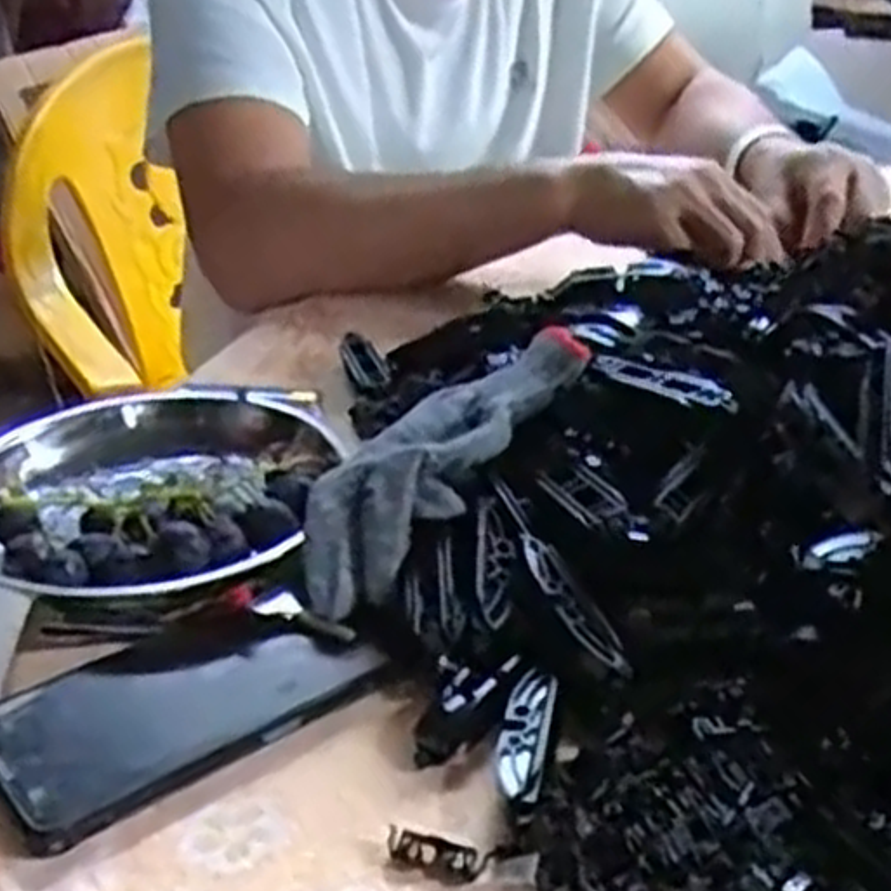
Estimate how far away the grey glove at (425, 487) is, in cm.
54.8
